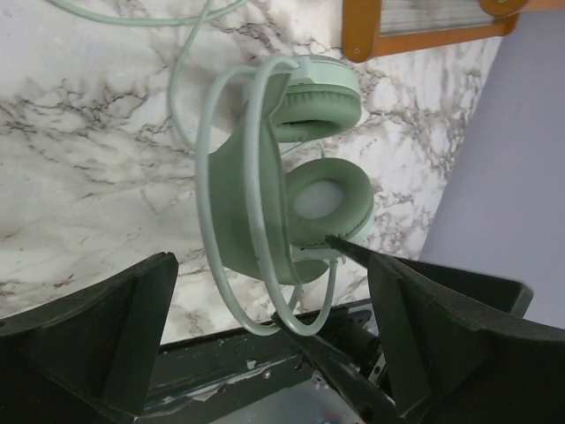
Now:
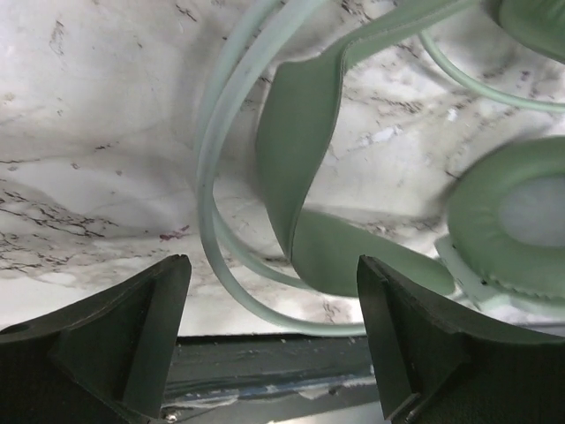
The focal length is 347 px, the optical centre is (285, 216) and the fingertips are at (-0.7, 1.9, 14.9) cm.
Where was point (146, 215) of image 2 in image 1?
[43, 272]
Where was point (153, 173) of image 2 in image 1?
[44, 245]
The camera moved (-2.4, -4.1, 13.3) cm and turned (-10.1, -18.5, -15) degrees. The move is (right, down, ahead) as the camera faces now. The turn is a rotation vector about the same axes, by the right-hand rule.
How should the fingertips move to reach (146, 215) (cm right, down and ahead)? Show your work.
Same point in image 1: (43, 272)
Lens distortion: small
With the camera's turn undone = (43, 272) rotated by (10.1, 18.5, 15) degrees = (184, 165)
Shift in y = 165 - 215 = -50 px
Pixels from centre = 165 - 216 = -51 px
Depth = (focal length × move down - pixels from centre × move ahead) / shift = (347 × (-4.1) - (-51) × 13.3) / (-50) = (-1422.7 - (-678.3)) / (-50) = -744.4 / (-50) = 14.9 cm
Right of the camera = (x - centre x) × depth / focal length = (146 - 285) × 14.9 / 347 = -6.0 cm
Down from the camera = (y - centre y) × depth / focal length = (215 - 216) × 14.9 / 347 = 0.0 cm
Offset = (right, down, depth) - fingertips = (-6.0, 0.0, 14.9) - (-0.7, 1.9, 14.9) = (-5.3, -1.9, 0.0) cm
Between the fingers? no
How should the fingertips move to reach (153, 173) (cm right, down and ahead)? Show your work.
Same point in image 1: (44, 245)
Lens distortion: small, but there's too little parallax to triangulate reliably
Estimated depth ≈ 14.0 cm
Right of the camera = (x - centre x) × depth / focal length = (153 - 285) × 14.0 / 347 = -5.3 cm
Down from the camera = (y - centre y) × depth / focal length = (173 - 216) × 14.0 / 347 = -1.7 cm
Offset = (right, down, depth) - fingertips = (-5.3, -1.7, 14.0) - (-0.7, 1.9, 14.9) = (-4.6, -3.6, -0.9) cm
Between the fingers? no
